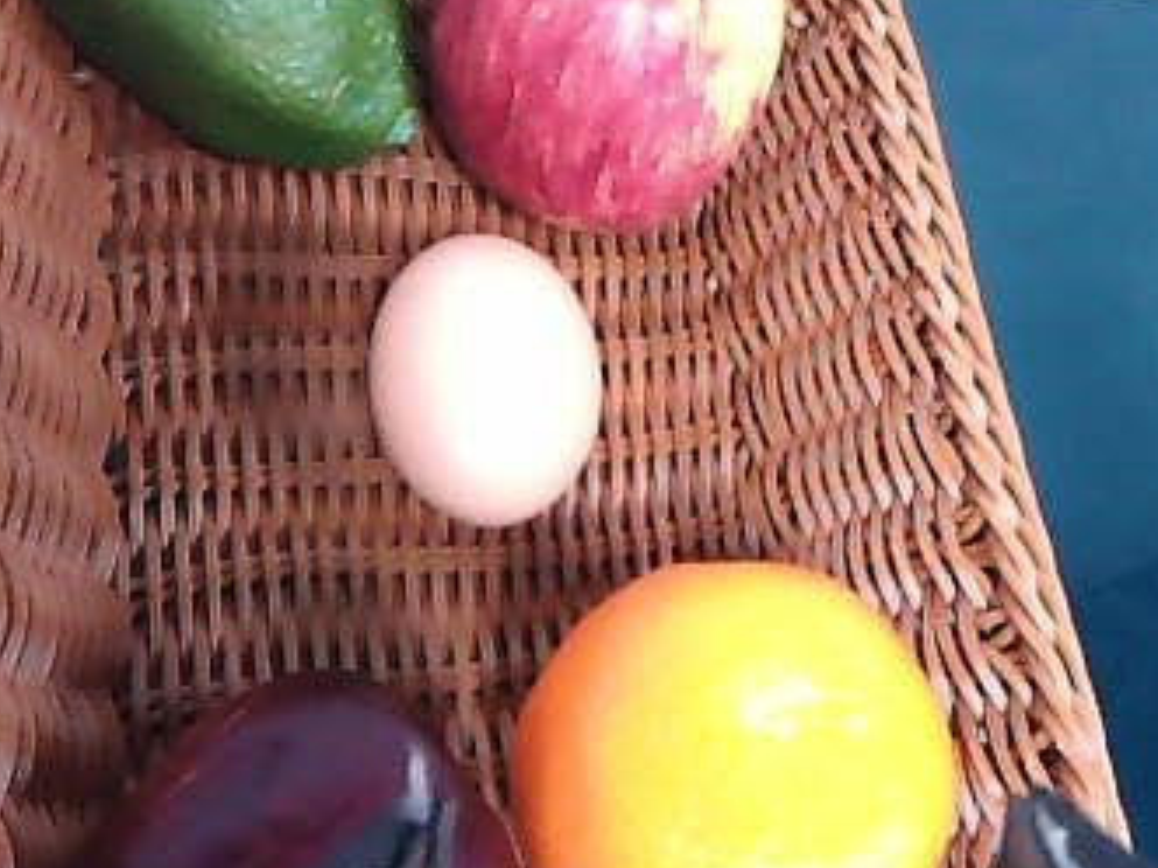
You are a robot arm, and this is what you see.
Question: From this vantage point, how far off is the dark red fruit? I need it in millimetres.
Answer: 231 mm.

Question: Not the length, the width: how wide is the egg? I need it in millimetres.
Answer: 43 mm.

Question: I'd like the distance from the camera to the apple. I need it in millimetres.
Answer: 295 mm.

